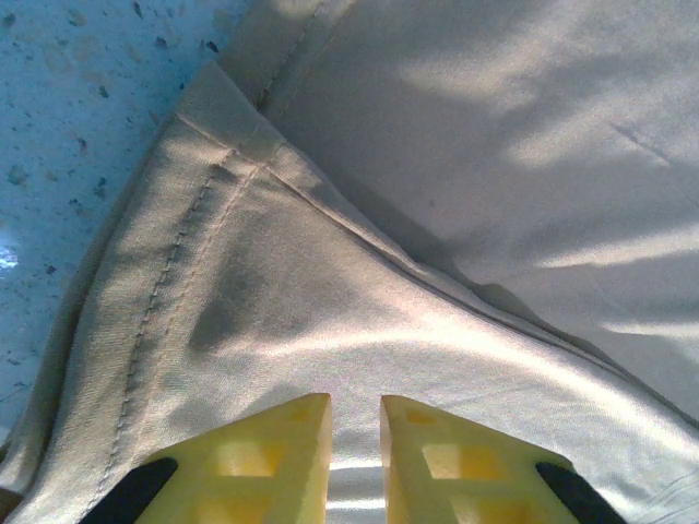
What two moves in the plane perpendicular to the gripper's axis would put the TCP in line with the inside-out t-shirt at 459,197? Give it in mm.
right: 27, up: 37
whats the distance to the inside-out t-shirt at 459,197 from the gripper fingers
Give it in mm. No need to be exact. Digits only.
62
